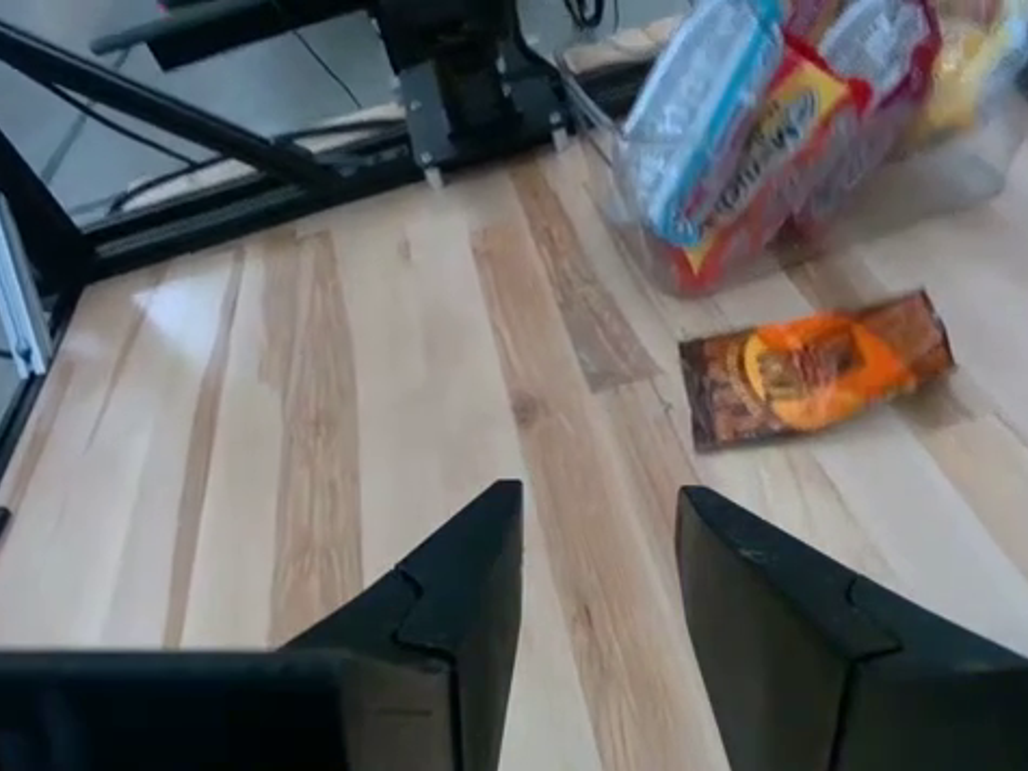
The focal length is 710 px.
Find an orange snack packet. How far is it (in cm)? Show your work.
Location: (784, 377)
Opposite edges: (691, 398), (949, 342)
Size in pixels = sqrt((949 - 691)^2 + (398 - 342)^2) = 264 px
Physical size: about 11.9 cm
Distance = focal length * physical size / size in pixels = 710 * 11.9 / 264 = 32.0 cm
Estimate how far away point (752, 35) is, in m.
0.343
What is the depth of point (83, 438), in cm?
44.8
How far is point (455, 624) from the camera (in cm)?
6.3
